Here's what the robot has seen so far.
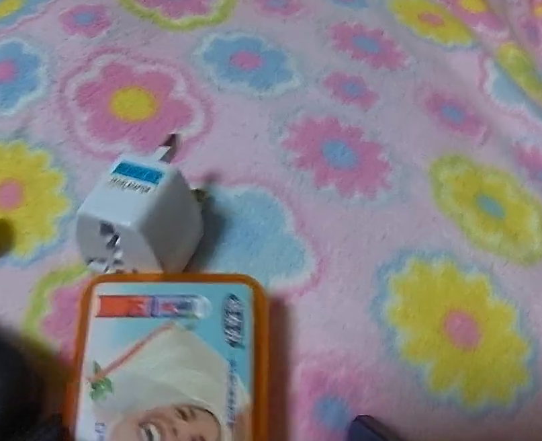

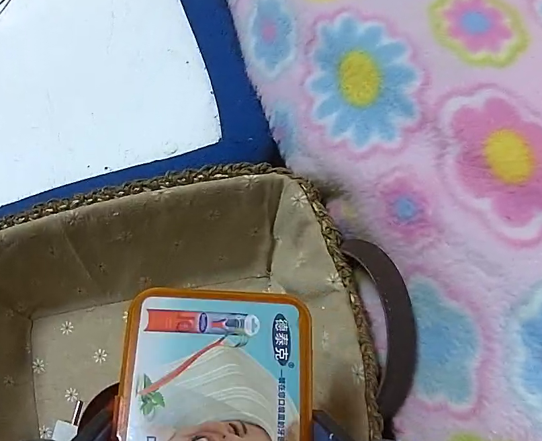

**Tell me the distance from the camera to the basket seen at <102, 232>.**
0.27 m

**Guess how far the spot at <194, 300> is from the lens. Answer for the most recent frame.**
0.14 m

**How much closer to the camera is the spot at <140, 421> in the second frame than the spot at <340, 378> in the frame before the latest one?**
0.04 m

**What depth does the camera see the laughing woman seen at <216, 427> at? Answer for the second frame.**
0.12 m

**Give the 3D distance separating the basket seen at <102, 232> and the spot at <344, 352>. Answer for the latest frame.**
0.14 m

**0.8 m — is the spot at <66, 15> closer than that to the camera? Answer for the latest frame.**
yes

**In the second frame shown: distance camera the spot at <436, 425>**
0.19 m

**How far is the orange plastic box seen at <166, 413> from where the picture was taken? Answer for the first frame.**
0.11 m

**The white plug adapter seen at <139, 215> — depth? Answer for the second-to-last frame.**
0.15 m

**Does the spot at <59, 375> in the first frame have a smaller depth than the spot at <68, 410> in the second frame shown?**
yes

